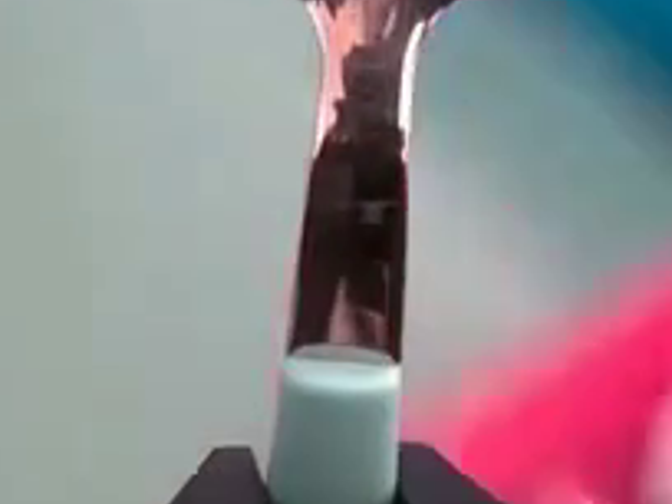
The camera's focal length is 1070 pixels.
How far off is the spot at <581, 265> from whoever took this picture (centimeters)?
35.3 centimeters
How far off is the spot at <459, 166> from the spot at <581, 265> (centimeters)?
5.3 centimeters
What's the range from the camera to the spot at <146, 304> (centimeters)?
32.4 centimeters
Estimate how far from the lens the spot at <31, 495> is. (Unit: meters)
0.282 meters
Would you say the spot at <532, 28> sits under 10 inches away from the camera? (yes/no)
no
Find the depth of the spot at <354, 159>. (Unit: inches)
4.0 inches
